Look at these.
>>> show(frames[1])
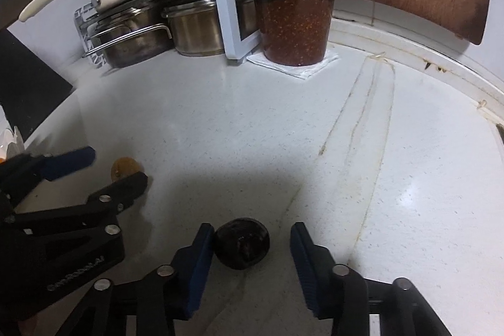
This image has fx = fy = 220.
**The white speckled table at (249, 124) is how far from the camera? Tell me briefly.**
7.7 inches from the camera.

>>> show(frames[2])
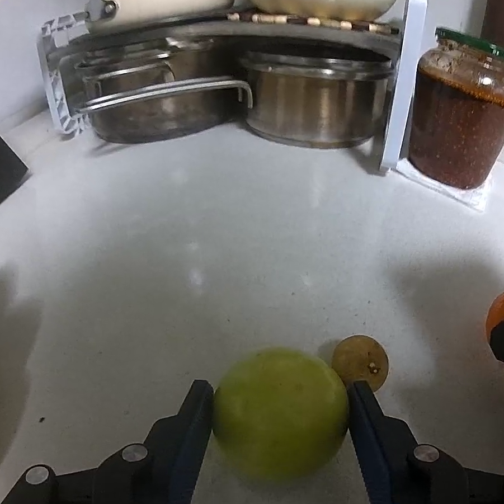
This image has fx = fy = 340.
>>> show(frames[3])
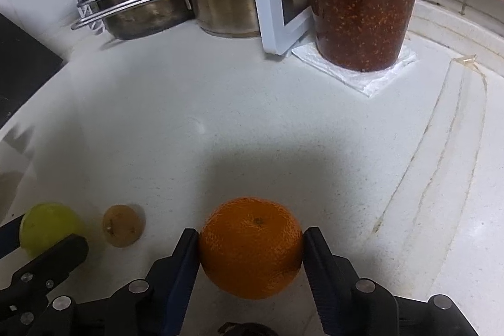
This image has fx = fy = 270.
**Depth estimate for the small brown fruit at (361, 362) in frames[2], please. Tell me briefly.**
Around 5.5 inches.

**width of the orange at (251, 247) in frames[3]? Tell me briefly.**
Probably around 1.7 inches.

